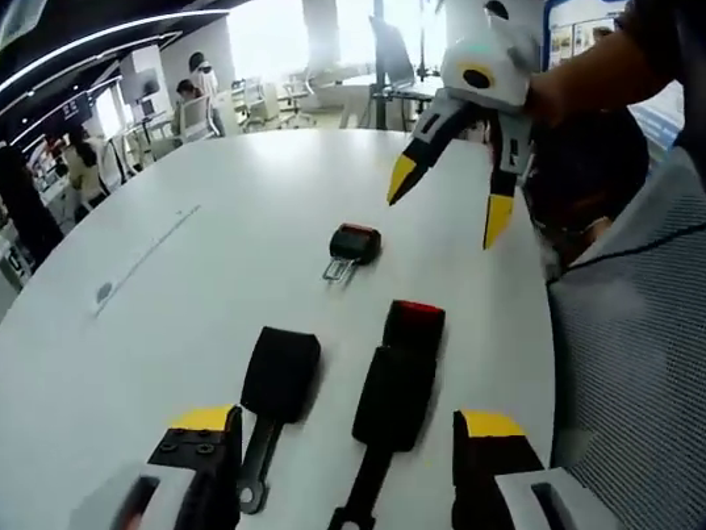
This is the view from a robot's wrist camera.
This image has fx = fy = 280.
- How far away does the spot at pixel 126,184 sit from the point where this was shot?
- Approximately 64.7 centimeters
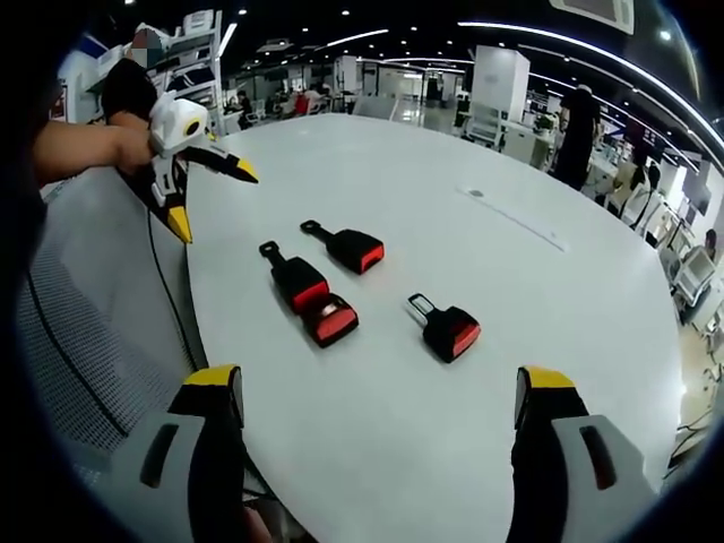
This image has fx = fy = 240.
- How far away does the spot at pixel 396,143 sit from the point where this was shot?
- Approximately 89.8 centimeters
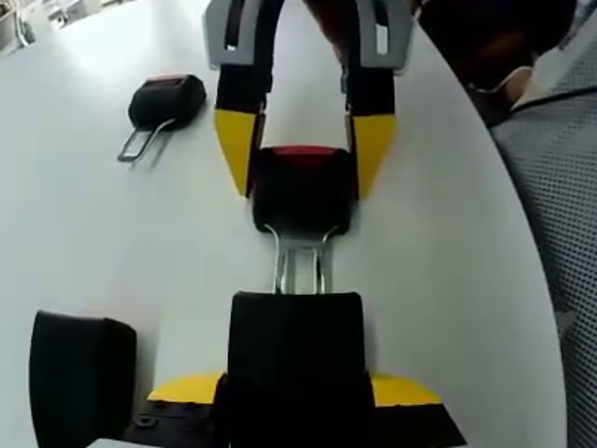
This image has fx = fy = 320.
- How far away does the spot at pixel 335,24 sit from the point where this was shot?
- Approximately 15.0 centimeters
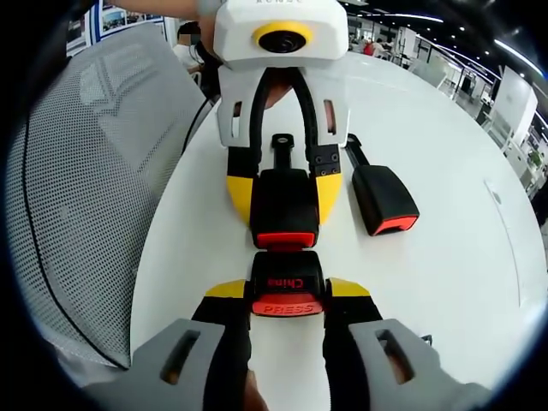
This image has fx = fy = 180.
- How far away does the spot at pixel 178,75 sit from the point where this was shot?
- Approximately 22.7 centimeters
